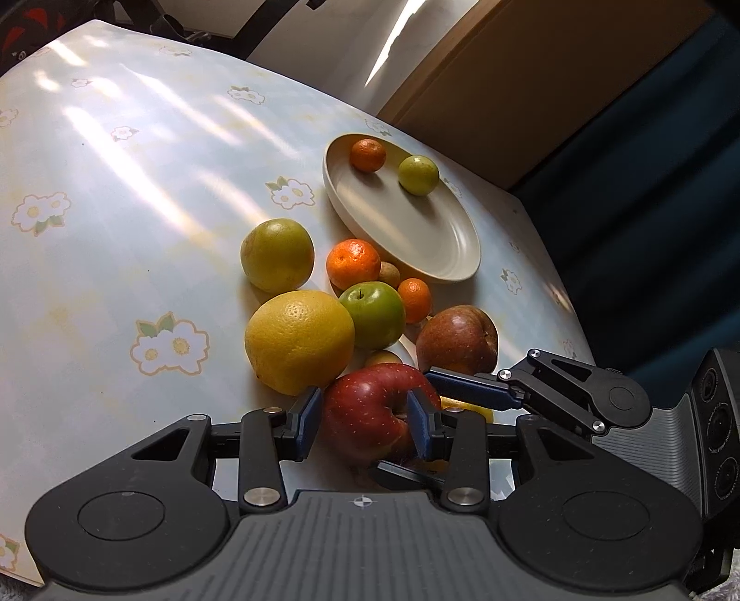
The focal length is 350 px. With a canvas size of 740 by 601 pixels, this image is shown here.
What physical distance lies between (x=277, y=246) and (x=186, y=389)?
0.312ft

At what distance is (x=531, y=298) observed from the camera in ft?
1.484

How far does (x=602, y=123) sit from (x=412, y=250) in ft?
1.847

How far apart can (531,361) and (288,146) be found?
288mm

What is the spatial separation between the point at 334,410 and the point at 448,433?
0.069 meters

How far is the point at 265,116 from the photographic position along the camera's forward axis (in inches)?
12.45

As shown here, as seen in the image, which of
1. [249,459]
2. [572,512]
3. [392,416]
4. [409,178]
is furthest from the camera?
[409,178]

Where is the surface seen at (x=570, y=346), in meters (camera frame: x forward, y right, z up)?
(0.466, 0.317, -0.049)

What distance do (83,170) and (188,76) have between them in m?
0.195

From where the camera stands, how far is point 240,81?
327mm

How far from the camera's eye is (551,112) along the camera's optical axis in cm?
49.3

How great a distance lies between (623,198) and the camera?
1.715 feet

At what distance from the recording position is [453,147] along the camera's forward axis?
1.862 feet

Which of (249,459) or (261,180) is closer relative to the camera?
(249,459)

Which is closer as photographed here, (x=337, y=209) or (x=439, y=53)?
(x=337, y=209)

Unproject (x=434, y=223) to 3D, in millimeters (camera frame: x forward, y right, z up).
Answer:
(379, 79, 103)

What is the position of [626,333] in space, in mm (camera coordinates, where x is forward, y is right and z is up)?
(535, 509, -37)

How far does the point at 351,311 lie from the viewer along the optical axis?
21.6cm

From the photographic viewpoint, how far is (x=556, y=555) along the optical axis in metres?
0.040

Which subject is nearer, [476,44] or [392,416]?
[392,416]

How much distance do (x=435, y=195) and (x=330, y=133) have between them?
148 mm

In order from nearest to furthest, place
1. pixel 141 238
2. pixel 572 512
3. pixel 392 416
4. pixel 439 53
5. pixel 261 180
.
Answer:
1. pixel 572 512
2. pixel 392 416
3. pixel 141 238
4. pixel 261 180
5. pixel 439 53

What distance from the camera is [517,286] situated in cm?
44.0
